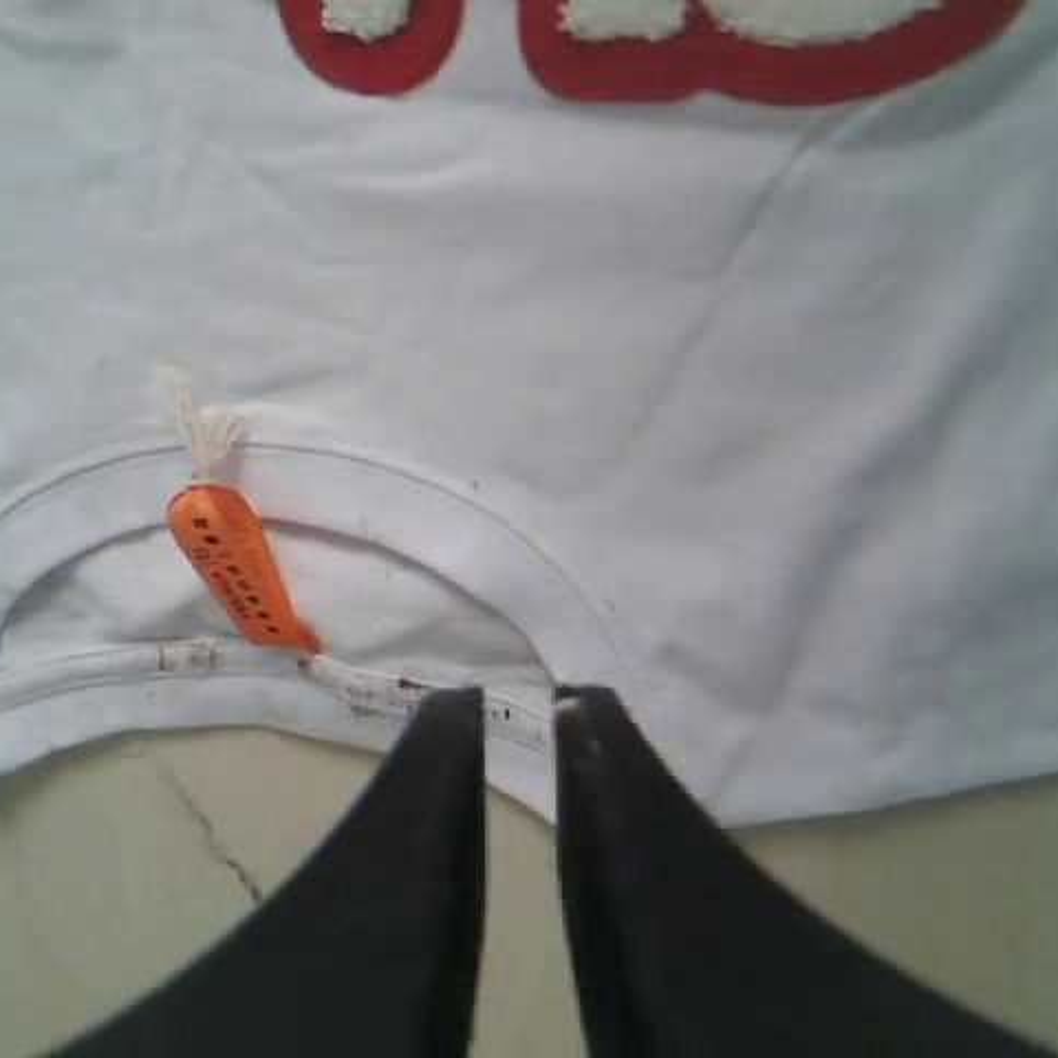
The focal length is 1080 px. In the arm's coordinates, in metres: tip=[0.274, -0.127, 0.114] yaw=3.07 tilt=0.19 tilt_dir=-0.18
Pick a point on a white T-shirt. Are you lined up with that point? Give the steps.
White T-shirt: at (686, 397)
Spot straight below the gripper: (623, 440)
Offset right in the picture ≈ 0.012 m
Offset up in the picture ≈ 0.010 m
Picture right, in the arm's axes = (cos(yaw), sin(yaw)) = (cos(3.07), sin(3.07)) = (-0.997, 0.072)
Picture up, in the arm's axes = (-sin(yaw), cos(yaw)) = (-0.072, -0.997)
Move = offset right × picture right + offset up × picture up = 0.012 × (-0.997, 0.072) + 0.010 × (-0.072, -0.997) = (-0.013, -0.009) m
Target = tip + move = (0.274, -0.127) + (-0.013, -0.009) = (0.261, -0.136) m
Distance to move = √((-0.013)² + (-0.009)²) = 0.016 m
Lined up (within 0.02 m)? 0.016 < 0.02, so yes
